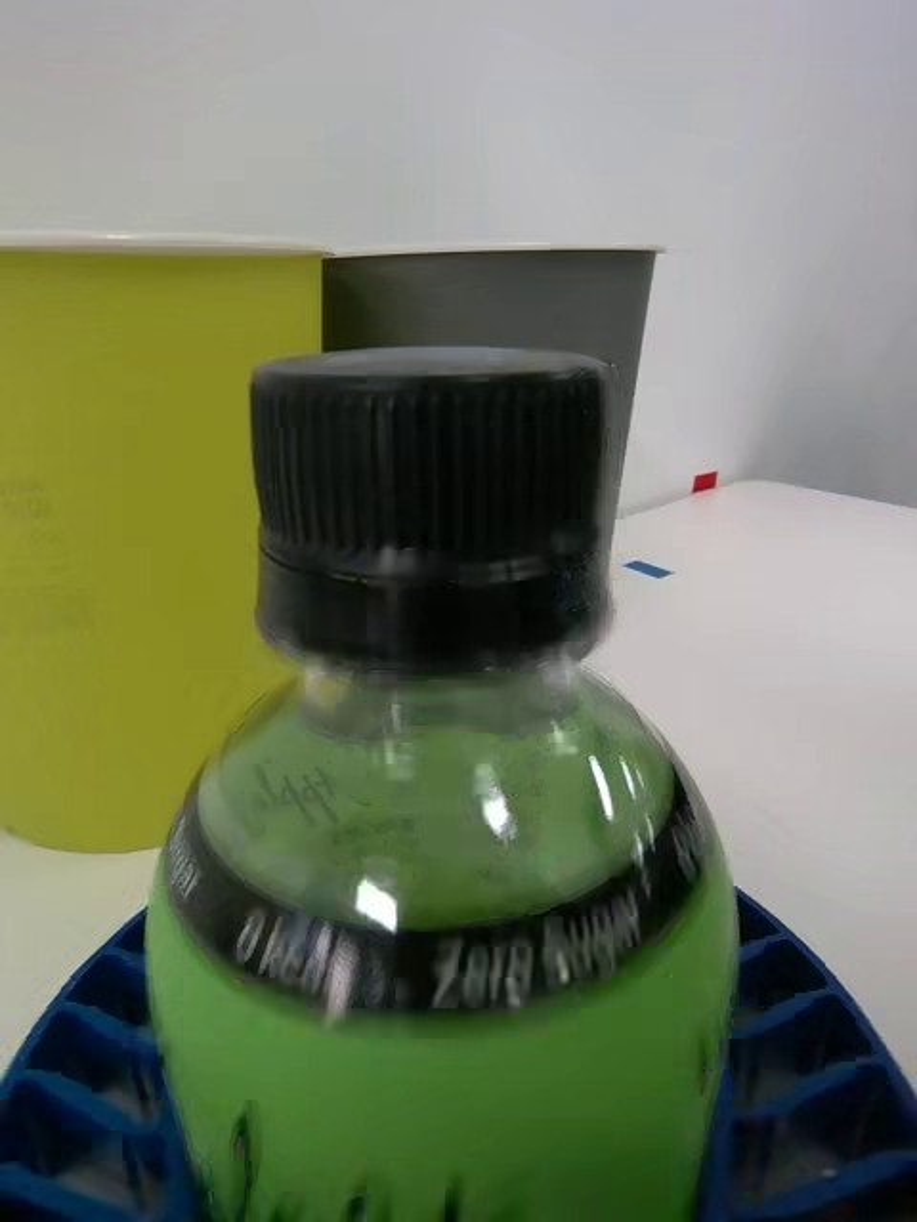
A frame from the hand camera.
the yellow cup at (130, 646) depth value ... 10.7 inches
